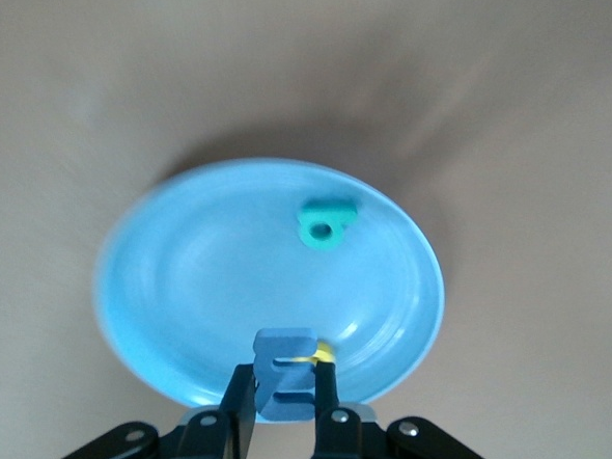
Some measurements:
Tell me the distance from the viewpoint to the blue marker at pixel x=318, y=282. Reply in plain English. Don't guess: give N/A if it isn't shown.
N/A
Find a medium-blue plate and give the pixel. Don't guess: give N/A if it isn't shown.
x=183, y=292
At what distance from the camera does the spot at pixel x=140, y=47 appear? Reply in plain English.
18.0 cm from the camera.
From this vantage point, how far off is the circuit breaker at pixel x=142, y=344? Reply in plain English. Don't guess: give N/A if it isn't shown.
N/A
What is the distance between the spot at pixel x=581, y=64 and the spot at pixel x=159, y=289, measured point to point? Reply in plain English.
About 25.2 cm apart.
